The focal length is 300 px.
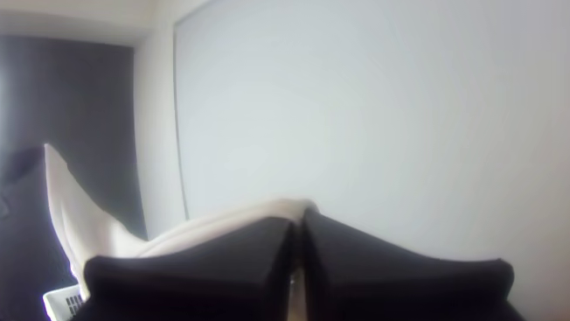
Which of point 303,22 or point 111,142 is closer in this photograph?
point 303,22

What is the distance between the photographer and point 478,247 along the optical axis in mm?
682

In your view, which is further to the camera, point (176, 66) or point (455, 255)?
point (176, 66)

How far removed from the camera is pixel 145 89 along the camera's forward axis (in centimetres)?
175.3

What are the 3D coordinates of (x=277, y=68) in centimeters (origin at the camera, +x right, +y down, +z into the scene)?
(-2.9, -33.5, 106.4)

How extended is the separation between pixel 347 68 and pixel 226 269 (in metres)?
0.921

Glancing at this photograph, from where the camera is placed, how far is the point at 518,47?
572mm

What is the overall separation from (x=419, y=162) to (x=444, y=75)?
0.253 metres

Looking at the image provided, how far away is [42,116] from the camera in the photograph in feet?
4.412

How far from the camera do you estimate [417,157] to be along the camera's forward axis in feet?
2.567

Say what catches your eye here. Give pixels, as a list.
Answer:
- cloth [221,223]

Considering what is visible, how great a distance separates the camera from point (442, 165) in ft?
2.427

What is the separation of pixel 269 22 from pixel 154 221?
1.422 m

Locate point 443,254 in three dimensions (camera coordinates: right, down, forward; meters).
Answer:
(0.447, 0.276, 0.745)

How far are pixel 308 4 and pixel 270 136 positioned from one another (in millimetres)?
499

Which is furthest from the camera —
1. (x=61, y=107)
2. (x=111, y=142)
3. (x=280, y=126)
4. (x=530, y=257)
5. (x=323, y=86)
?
(x=111, y=142)

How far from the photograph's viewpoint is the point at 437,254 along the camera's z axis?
75.5cm

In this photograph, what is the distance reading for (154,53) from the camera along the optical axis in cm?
166.5
